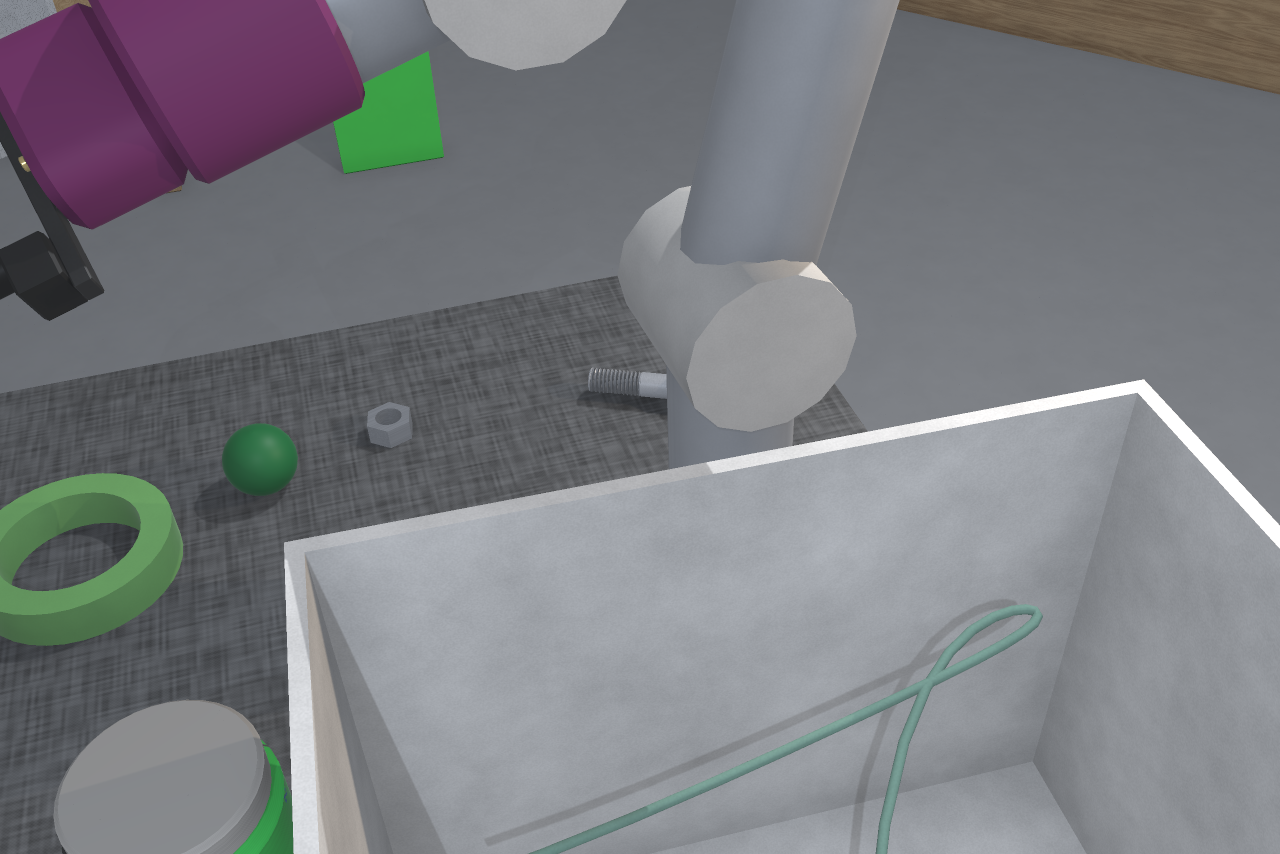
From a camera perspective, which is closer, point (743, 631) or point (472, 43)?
point (472, 43)

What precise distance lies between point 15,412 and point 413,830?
1.569 ft

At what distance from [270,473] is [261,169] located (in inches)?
73.83

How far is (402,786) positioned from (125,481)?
1.099 ft

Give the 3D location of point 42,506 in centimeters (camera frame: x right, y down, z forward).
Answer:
(-33.8, 4.5, 69.9)

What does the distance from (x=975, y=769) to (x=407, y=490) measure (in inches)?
14.08

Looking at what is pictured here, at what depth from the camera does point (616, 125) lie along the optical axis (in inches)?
99.34

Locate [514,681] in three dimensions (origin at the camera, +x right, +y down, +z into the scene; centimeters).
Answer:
(-4.6, 9.2, 44.8)

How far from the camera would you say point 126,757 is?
1.420 feet

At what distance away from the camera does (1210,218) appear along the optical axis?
2.167 metres

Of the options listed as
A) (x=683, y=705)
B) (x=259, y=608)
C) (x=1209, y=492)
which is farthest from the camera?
(x=259, y=608)

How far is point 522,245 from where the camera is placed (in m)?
2.176

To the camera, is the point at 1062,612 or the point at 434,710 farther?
the point at 1062,612

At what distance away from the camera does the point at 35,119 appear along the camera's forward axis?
0.383 meters

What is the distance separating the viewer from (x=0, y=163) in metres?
2.486

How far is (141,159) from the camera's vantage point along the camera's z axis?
1.274 feet

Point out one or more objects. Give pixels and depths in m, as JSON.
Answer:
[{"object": "nut", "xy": [389, 425], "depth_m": 0.760}]

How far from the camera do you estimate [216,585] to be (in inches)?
26.76
